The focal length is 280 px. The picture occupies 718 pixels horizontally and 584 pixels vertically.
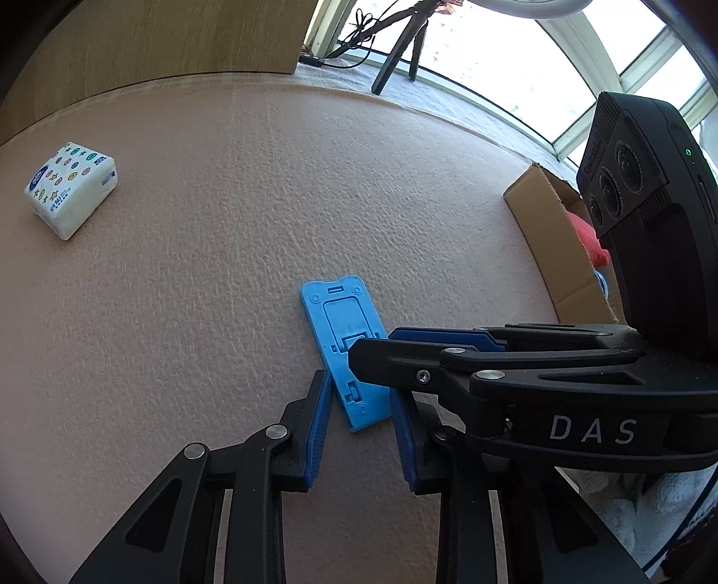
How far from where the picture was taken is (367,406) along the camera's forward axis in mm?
121

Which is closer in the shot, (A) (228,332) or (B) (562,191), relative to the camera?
(A) (228,332)

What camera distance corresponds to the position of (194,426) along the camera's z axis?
0.094 m

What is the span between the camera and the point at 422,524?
11.0 centimetres

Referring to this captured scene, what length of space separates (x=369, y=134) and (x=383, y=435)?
250 mm

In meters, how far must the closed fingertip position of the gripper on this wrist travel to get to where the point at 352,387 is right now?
0.008

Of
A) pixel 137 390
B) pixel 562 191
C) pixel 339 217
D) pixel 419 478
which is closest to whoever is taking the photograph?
pixel 419 478

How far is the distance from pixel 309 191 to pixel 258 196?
0.035m

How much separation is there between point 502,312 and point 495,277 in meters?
0.032

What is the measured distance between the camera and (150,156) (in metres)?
0.132

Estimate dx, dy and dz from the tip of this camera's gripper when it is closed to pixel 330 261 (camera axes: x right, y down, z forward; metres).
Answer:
(-0.016, -0.060, 0.023)

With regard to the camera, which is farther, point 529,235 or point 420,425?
point 529,235

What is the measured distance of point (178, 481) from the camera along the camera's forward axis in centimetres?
5.2

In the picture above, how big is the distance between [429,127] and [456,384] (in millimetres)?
337

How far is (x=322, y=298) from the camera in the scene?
136 millimetres

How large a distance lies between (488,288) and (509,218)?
12.8 centimetres

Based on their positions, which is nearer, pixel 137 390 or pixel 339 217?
pixel 137 390

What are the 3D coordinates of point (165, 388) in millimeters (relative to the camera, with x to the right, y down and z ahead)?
(-85, 36, 95)

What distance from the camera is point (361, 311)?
0.459ft

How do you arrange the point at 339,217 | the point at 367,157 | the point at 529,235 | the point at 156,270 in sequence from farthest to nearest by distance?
the point at 529,235 → the point at 367,157 → the point at 339,217 → the point at 156,270

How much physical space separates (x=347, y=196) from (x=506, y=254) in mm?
159

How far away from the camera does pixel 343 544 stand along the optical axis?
0.094 metres

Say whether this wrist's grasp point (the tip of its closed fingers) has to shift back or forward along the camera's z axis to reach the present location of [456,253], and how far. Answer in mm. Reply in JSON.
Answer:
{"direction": "forward", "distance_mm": 69}

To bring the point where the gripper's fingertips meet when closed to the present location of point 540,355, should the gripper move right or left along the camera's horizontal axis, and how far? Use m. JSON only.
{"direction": "right", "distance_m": 0.054}

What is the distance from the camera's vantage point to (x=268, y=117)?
0.620 feet

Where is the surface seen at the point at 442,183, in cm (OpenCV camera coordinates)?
(7.8, -11.6, 23.6)

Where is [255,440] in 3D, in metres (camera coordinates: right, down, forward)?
(-0.032, 0.041, 0.072)
